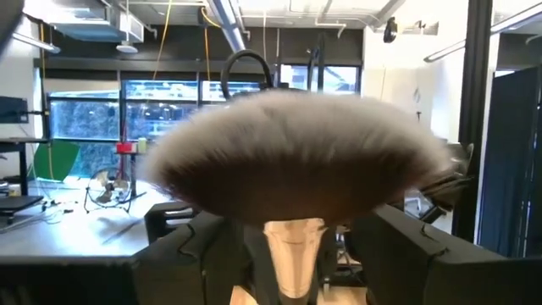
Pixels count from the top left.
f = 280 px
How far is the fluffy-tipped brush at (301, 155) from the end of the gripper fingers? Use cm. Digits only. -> 5.1
